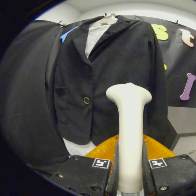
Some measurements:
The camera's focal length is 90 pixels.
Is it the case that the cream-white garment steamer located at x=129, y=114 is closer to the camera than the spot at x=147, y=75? yep
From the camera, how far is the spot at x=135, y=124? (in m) The spot at x=135, y=124 sits about 0.111 meters away.
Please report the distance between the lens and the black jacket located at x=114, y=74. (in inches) Close to 10.2 inches.
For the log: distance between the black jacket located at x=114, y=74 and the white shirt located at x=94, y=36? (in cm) They're about 21.5 centimeters apart.
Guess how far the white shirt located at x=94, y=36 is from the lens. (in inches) Maybe 11.4 inches.
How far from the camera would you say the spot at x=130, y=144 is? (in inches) Close to 3.8 inches.
